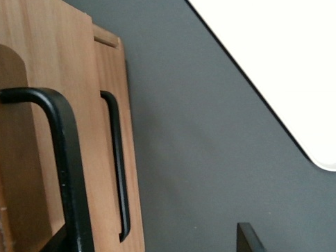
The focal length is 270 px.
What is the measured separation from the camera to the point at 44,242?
151mm

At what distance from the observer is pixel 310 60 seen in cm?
34.8

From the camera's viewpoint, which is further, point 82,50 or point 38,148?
point 82,50

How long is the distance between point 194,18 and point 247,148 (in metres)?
0.20

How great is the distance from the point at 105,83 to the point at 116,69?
0.161 feet

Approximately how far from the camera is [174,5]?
0.38 m

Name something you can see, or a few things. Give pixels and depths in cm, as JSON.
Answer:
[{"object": "bottom drawer", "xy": [103, 74], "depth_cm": 32.8}, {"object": "long black handle", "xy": [68, 177], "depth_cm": 12.1}]

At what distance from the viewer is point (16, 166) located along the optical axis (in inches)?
5.45

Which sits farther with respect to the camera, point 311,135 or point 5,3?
point 311,135

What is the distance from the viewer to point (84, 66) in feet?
0.73

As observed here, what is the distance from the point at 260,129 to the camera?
0.37 meters

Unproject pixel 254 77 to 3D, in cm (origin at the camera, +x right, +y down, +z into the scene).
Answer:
(11.9, -6.6, 36.5)

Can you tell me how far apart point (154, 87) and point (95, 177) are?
21.1 centimetres

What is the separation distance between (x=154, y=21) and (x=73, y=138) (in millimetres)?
304

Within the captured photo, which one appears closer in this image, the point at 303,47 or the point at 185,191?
the point at 303,47

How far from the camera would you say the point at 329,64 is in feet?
1.13

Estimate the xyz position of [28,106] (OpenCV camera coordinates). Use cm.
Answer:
(-7.9, -1.1, 15.2)

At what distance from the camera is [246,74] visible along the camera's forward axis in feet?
1.21
